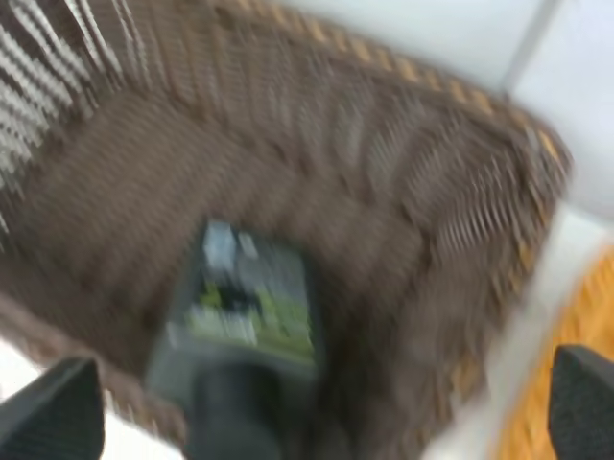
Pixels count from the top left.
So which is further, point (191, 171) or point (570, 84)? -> point (191, 171)
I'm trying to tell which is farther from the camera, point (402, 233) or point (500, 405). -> point (402, 233)
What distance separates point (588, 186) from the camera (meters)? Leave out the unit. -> 0.363
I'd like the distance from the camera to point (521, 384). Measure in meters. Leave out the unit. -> 0.325
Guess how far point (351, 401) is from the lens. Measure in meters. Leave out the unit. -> 0.335
